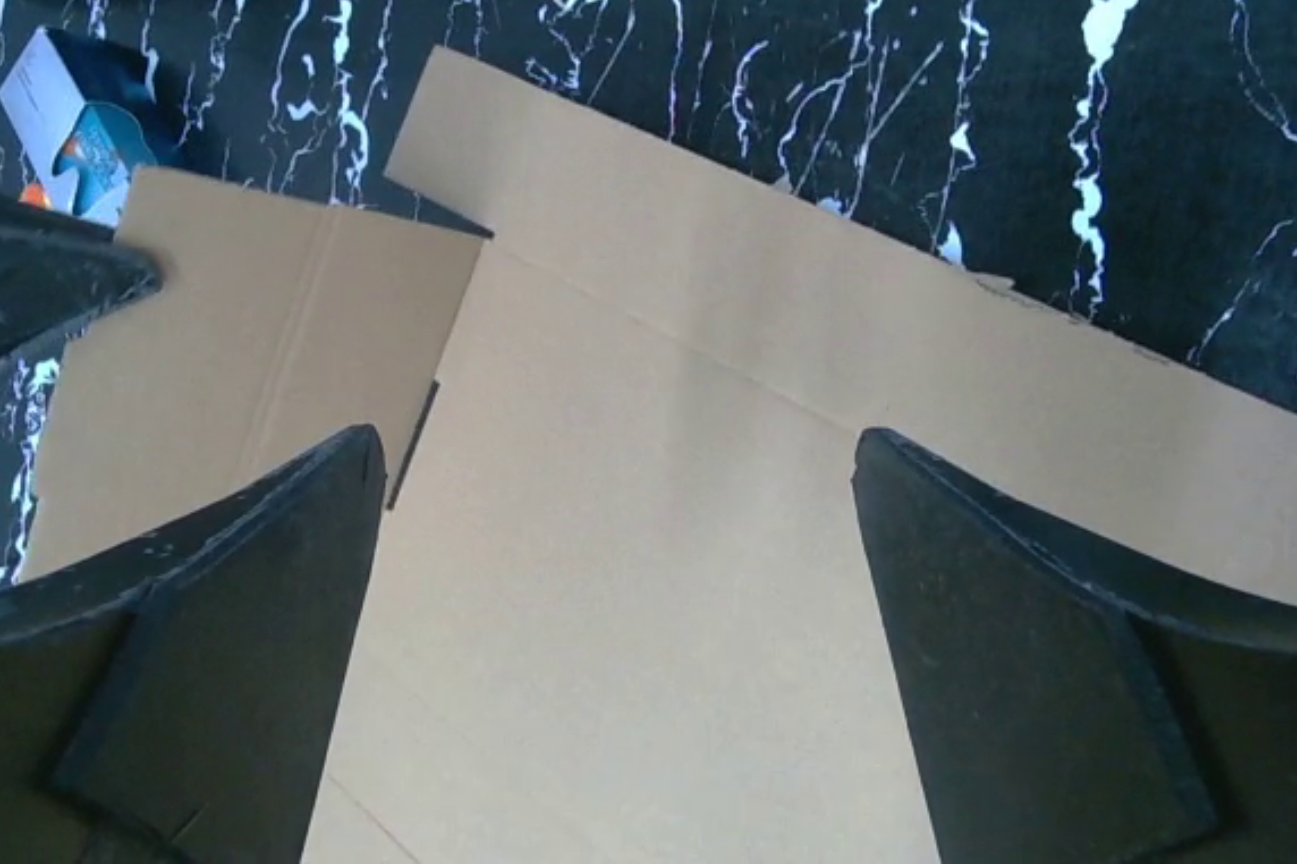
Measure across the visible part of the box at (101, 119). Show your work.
Real size ~ 6.4 cm
Edge pixels: (21, 140), (157, 106)
Apparent size = sqrt((157 - 21)**2 + (140 - 106)**2) = 140 px
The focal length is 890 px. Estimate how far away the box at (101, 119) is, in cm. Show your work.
Depth = focal length * real size / apparent size = 890 * 6.4 / 140 = 40.7 cm
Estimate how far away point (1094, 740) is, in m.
0.073
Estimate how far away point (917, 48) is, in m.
0.283
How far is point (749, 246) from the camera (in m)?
0.296
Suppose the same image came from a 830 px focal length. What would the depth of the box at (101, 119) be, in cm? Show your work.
Depth = focal length * real size / apparent size = 830 * 6.4 / 140 = 37.9 cm
